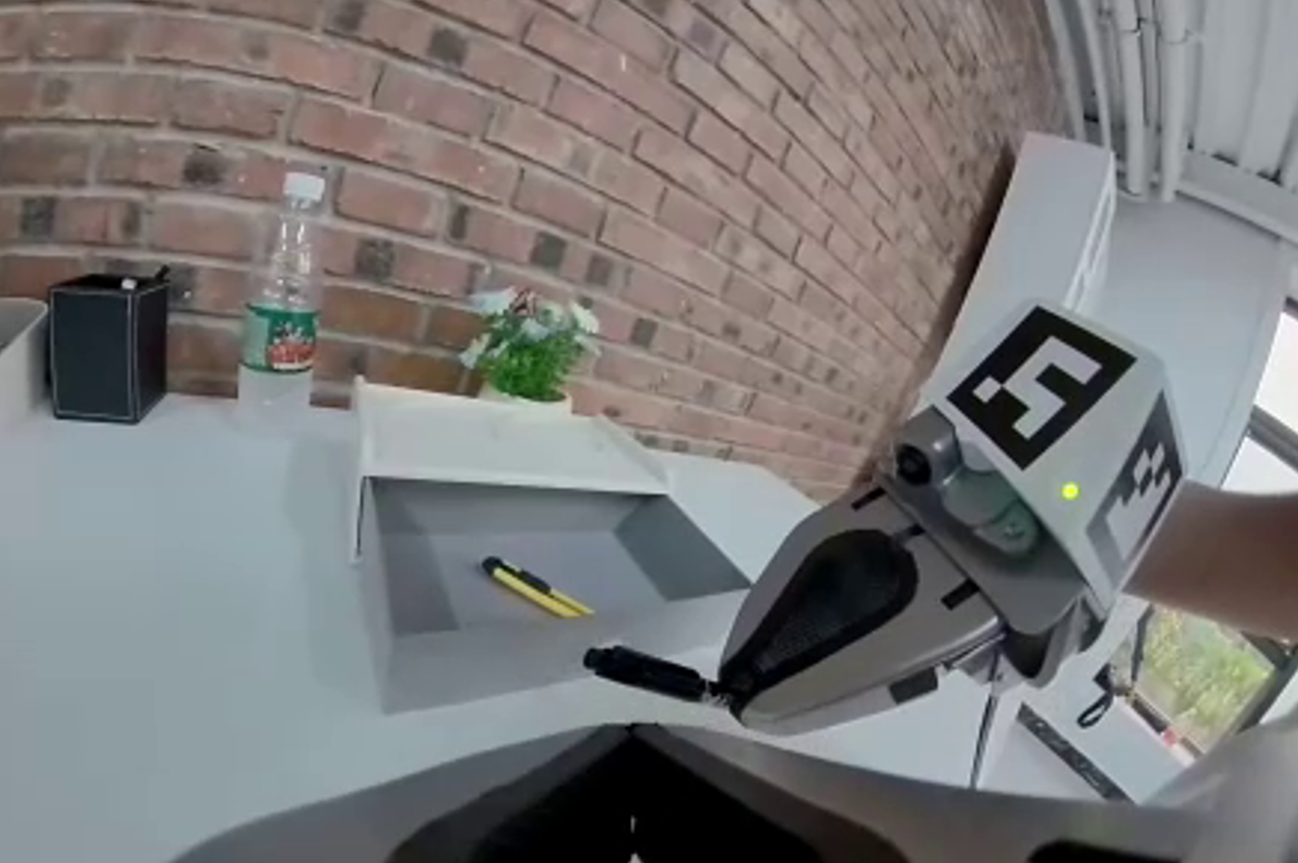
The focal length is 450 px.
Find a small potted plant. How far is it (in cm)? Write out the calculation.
Pixel: (534, 337)
Endpoints: (481, 338), (577, 358)
Size in pixels = √((577 - 481)² + (358 - 338)²) = 98 px
Physical size ≈ 10.0 cm
Distance = focal length × physical size / size in pixels = 450 × 10.0 / 98 = 45.9 cm
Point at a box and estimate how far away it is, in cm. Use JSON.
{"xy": [454, 632], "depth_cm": 17.5}
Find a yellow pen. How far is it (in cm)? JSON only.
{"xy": [528, 584], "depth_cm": 28.7}
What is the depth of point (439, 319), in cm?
48.1
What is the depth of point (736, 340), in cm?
74.6
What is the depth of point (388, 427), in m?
0.288
